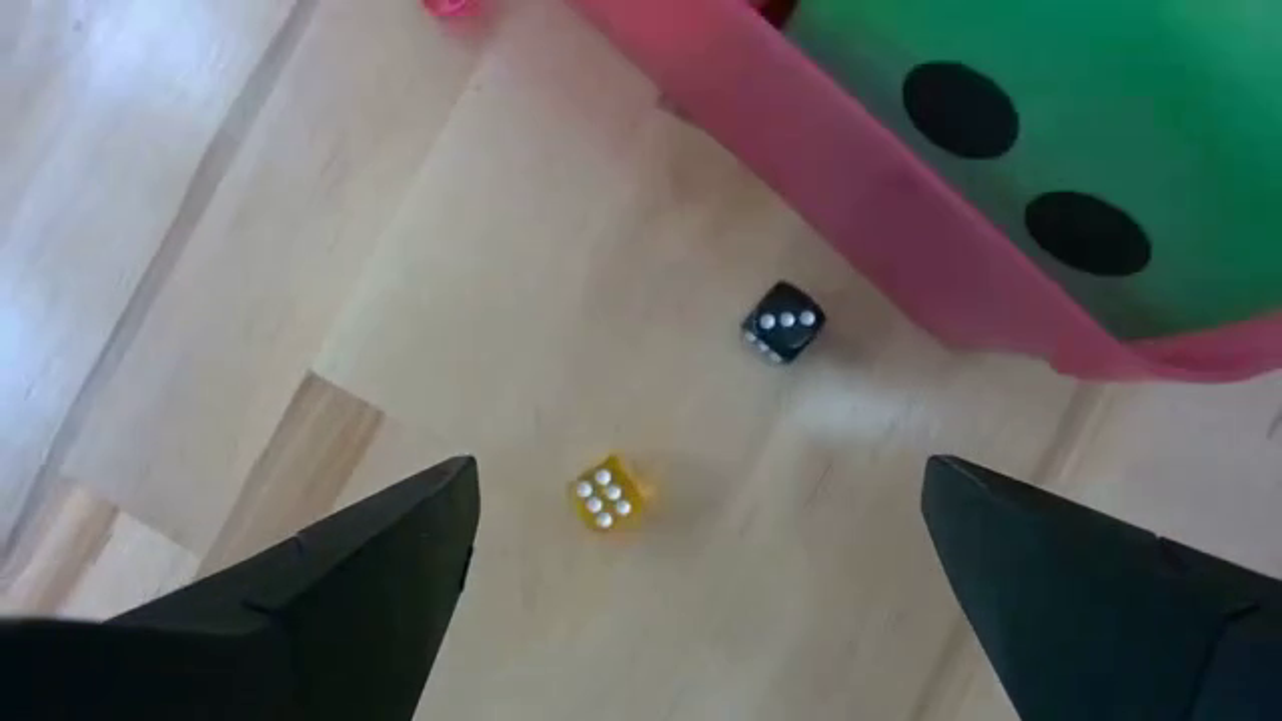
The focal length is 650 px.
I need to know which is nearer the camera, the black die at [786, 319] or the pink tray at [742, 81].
the pink tray
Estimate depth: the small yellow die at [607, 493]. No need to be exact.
0.14 meters
